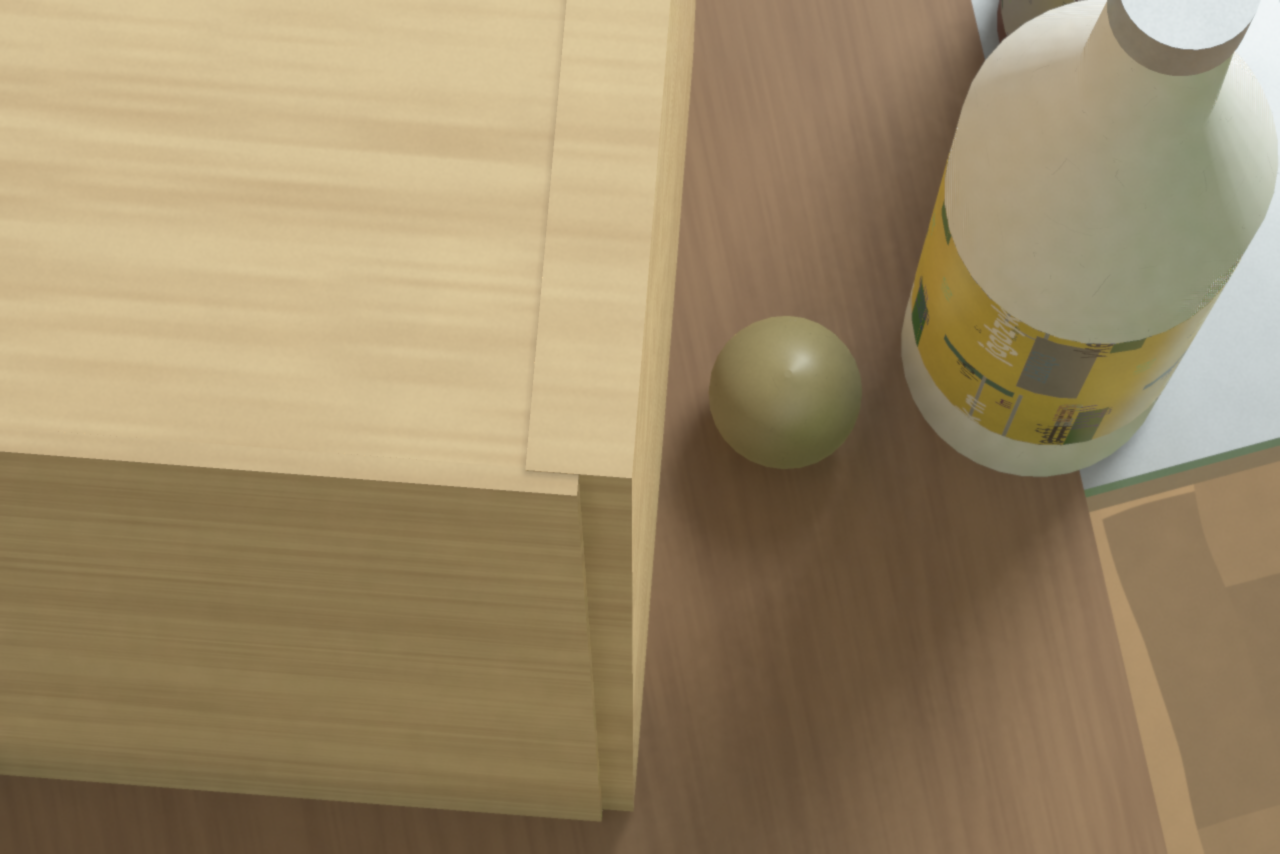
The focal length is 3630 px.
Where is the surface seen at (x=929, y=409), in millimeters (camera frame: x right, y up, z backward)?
(81, 5, -1020)

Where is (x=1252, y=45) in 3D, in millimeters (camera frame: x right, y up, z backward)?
(179, 111, -1060)

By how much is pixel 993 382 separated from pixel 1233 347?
0.397 ft

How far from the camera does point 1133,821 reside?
100.7 cm

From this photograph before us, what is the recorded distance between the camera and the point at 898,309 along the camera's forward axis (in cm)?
104.1

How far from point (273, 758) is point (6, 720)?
7.1 centimetres

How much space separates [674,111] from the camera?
759 mm

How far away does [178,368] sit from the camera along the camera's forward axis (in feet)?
1.947

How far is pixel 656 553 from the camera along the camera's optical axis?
1024mm

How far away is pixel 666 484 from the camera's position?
3.375ft

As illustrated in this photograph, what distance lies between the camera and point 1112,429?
3.238ft

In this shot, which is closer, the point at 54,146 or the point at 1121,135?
the point at 54,146

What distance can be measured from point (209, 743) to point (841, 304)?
0.239 metres

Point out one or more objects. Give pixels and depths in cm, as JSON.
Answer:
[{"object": "bottle", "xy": [1086, 227], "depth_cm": 82.9}]

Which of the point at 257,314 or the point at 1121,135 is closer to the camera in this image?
the point at 257,314

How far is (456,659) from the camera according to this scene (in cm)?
75.7

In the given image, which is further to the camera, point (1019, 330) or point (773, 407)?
point (773, 407)

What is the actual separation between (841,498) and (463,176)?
44.0 centimetres
